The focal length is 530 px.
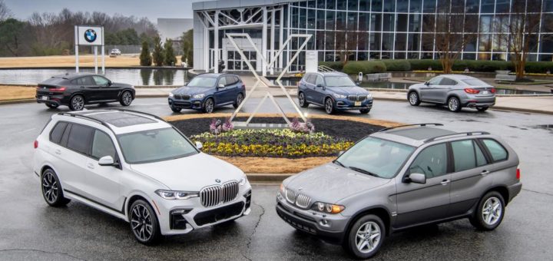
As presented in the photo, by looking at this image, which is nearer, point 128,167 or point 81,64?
point 128,167

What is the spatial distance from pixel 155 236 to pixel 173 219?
14.5 inches

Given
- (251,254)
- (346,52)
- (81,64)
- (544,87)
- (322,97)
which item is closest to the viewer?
(251,254)

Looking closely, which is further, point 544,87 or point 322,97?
point 544,87

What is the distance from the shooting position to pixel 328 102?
70.6 ft

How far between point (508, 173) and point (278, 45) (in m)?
43.9

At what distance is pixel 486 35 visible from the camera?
57.0 meters

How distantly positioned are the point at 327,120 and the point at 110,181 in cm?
1128

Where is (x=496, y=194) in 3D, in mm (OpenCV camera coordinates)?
(3336, 972, 8039)

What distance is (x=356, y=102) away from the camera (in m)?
21.1

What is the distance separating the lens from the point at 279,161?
467 inches

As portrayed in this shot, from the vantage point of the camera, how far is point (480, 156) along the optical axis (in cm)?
799

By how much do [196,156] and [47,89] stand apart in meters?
15.2

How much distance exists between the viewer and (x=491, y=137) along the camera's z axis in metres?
8.27

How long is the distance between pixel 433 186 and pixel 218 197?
3.01m

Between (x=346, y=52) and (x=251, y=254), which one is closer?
(x=251, y=254)

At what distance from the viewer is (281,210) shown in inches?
294

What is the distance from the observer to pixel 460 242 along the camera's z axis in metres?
7.62

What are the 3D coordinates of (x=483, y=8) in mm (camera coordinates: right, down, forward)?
(22237, -13160, 56969)

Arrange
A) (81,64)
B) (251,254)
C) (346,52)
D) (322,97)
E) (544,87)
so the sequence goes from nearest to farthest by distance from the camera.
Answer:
(251,254) < (322,97) < (544,87) < (346,52) < (81,64)

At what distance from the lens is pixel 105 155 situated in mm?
8070

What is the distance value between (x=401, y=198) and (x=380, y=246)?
0.69 metres

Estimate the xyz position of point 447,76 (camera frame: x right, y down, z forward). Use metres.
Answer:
(7.82, -2.48, 24.28)
